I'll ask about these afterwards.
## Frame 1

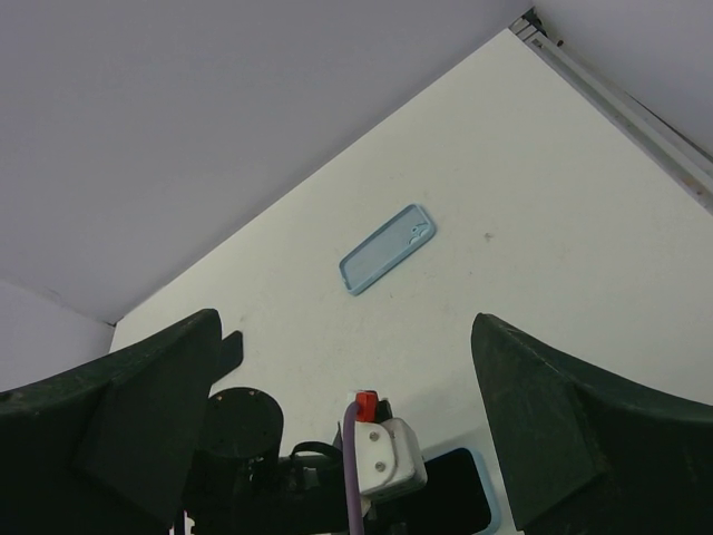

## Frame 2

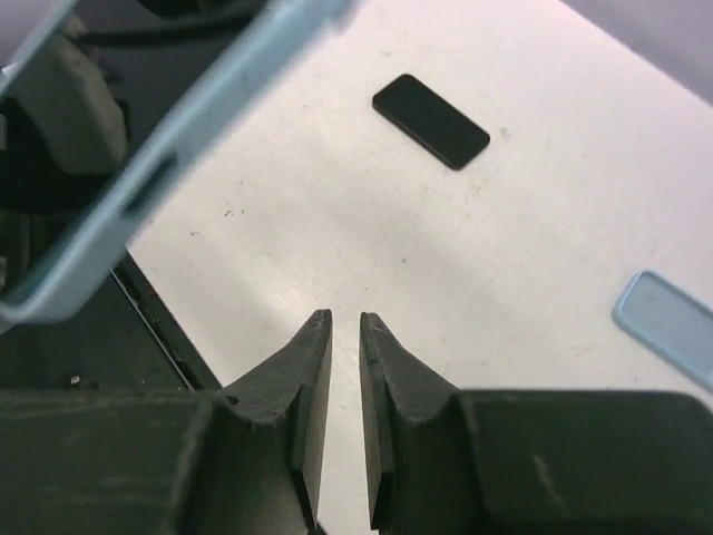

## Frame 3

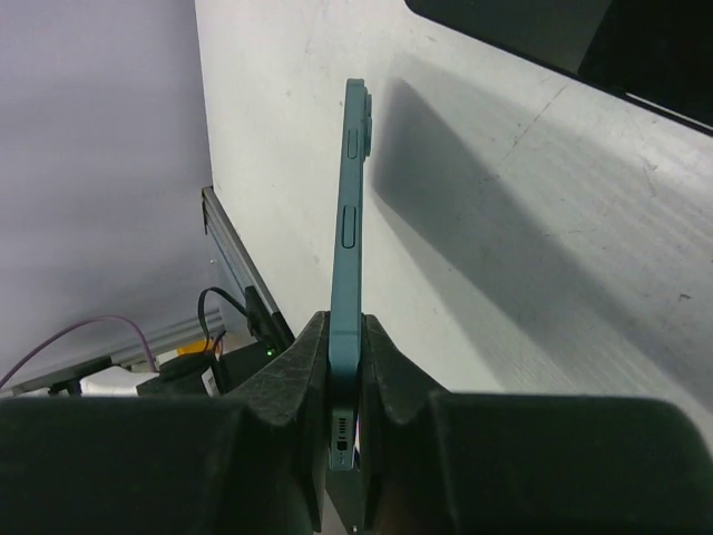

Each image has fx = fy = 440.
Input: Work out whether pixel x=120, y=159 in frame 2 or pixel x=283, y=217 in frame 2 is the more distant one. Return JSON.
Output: {"estimate": "pixel x=283, y=217 in frame 2"}
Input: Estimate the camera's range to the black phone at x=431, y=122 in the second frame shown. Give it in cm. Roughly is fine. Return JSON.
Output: {"estimate_cm": 55}
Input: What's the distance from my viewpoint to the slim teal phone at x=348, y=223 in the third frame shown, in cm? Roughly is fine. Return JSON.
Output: {"estimate_cm": 13}
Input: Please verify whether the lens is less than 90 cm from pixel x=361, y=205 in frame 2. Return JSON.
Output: {"estimate": true}
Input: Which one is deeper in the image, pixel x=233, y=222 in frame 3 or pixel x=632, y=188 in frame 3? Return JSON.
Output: {"estimate": "pixel x=233, y=222 in frame 3"}
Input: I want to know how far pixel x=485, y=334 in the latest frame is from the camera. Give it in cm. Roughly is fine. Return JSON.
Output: {"estimate_cm": 19}
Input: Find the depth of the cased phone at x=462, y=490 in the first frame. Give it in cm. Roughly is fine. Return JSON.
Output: {"estimate_cm": 39}
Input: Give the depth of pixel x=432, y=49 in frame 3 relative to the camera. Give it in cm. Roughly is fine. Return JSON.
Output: {"estimate_cm": 17}
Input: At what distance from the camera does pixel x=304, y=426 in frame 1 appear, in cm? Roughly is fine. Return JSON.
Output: {"estimate_cm": 55}
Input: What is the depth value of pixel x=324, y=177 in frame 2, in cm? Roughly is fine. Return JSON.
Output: {"estimate_cm": 51}
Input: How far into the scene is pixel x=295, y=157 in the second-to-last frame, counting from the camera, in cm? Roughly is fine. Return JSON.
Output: {"estimate_cm": 52}
